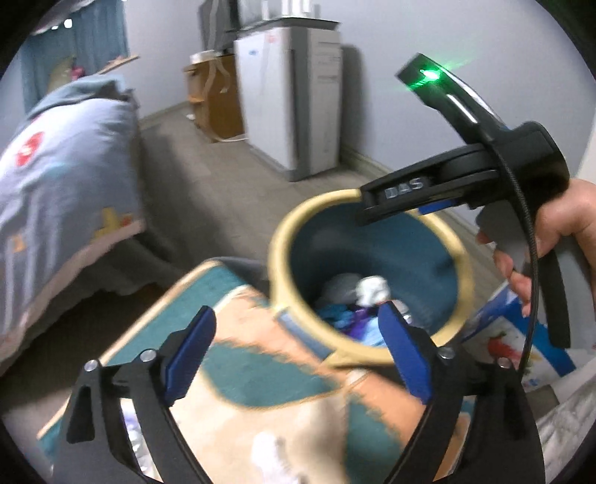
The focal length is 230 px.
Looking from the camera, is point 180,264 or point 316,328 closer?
point 316,328

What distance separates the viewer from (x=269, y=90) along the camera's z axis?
0.634m

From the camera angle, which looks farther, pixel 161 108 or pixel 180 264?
pixel 161 108

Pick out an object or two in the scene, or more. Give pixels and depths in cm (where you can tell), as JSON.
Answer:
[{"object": "green light", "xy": [428, 76], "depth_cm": 9.0}, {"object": "bin", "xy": [283, 238], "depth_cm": 28.0}, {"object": "white appliance", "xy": [291, 101], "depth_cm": 60.9}, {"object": "bed", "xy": [56, 168]}]

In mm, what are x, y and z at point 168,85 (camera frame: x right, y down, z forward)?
(-1506, -1872, 1853)

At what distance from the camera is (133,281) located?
1.255 feet

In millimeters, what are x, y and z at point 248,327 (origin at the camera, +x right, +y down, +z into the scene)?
(-54, 88, 234)

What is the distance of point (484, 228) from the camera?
0.369 ft

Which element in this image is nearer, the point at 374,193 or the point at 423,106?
the point at 374,193

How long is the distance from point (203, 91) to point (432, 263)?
4.068ft

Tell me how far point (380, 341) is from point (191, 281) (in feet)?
1.008

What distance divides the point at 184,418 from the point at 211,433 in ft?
0.109

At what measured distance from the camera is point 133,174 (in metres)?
0.277

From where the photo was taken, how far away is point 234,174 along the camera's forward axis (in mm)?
894

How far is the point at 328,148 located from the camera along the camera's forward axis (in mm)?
821

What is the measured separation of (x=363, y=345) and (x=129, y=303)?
61.2cm

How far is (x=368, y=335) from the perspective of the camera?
1.175 feet

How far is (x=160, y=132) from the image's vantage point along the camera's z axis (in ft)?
4.949
